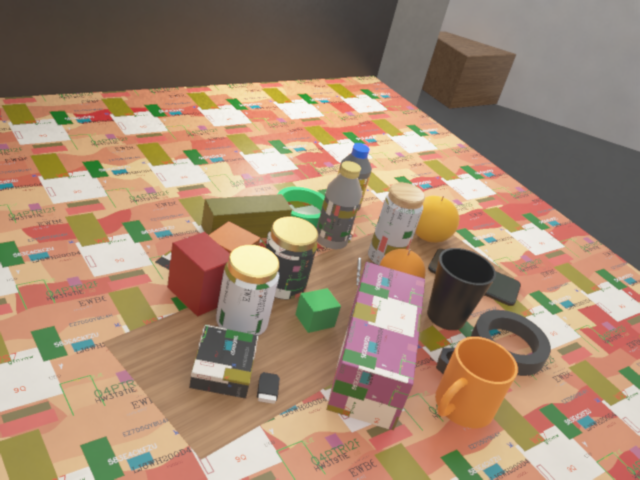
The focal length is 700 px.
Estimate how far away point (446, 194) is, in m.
1.357
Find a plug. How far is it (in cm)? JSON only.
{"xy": [268, 387], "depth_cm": 84.2}
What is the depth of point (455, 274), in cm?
104.1
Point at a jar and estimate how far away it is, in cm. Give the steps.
Position in the image: (248, 290)
Endpoints: (240, 331), (256, 246)
Span in pixels = √((256 - 240)² + (331 - 246)²) = 86 px
Actual span ≈ 11.3 cm
Distance from the camera = focal length · actual span / span in pixels = 700 · 11.3 / 86 = 92.0 cm
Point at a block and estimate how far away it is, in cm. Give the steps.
Position in the image: (245, 213)
Endpoints: (202, 219), (290, 214)
Span in pixels = √((290 - 202)² + (219 - 214)²) = 88 px
Actual span ≈ 13.9 cm
Distance from the camera = focal length · actual span / span in pixels = 700 · 13.9 / 88 = 110.6 cm
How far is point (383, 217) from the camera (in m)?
1.071
